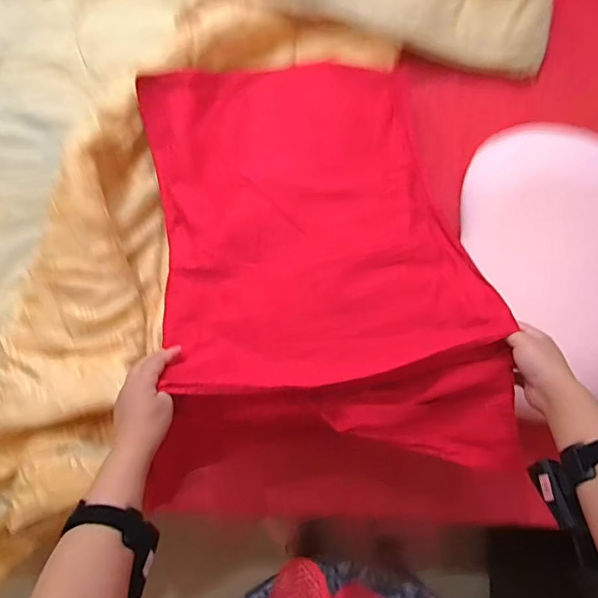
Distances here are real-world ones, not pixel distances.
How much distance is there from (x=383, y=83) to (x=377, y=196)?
277mm

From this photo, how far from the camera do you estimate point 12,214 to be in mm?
999

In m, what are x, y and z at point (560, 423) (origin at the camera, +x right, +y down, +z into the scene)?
(0.272, 0.129, 0.492)

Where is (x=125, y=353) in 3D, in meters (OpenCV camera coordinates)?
(-0.273, 0.086, 0.763)

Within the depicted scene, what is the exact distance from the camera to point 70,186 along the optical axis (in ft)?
2.552

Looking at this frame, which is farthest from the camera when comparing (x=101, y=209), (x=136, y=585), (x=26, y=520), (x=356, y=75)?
(x=356, y=75)

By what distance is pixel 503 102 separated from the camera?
0.946 m

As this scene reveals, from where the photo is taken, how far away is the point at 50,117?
0.968m

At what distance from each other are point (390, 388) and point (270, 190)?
37.0cm

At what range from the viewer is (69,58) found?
97.6 centimetres

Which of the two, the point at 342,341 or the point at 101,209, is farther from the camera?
the point at 101,209

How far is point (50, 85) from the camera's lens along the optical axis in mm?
975

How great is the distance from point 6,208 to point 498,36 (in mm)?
1046

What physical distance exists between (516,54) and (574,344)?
1.892 ft

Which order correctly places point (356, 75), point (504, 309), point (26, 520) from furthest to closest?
point (356, 75) → point (26, 520) → point (504, 309)

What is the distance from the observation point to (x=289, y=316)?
671 millimetres

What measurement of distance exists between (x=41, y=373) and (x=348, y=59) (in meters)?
0.787

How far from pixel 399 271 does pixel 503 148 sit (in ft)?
1.163

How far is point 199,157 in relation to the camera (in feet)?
2.687

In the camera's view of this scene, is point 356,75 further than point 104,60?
No

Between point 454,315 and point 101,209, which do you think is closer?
point 454,315

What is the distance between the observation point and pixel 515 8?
922mm

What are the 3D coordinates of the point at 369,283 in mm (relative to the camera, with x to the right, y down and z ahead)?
(100, -22, 678)
